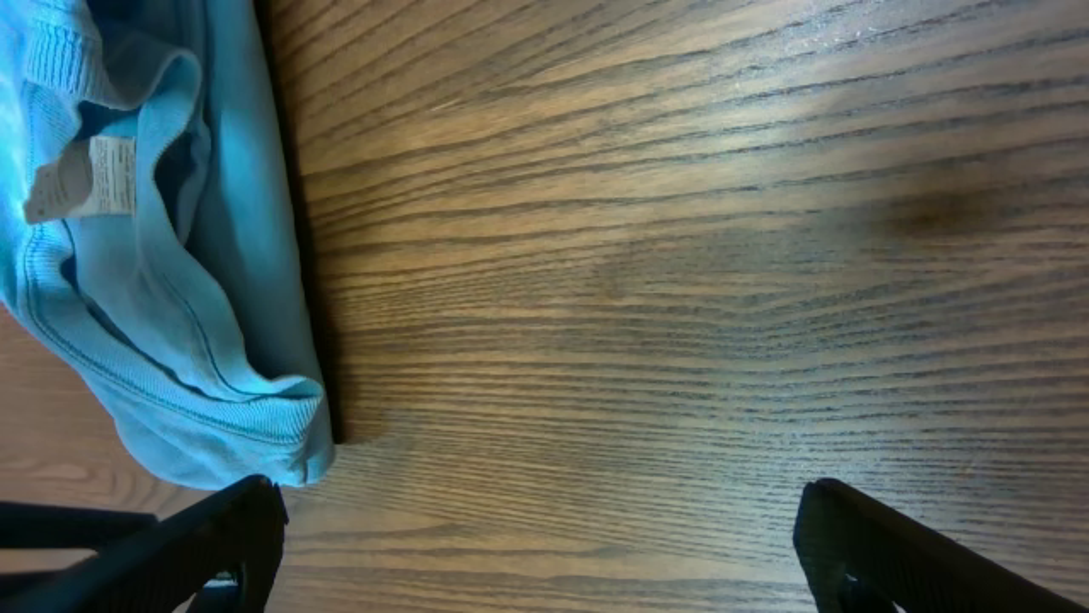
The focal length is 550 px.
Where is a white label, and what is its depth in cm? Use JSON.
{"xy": [85, 186], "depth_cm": 18.5}
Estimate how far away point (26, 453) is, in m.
0.481
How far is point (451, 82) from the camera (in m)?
0.177
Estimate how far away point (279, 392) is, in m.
0.217
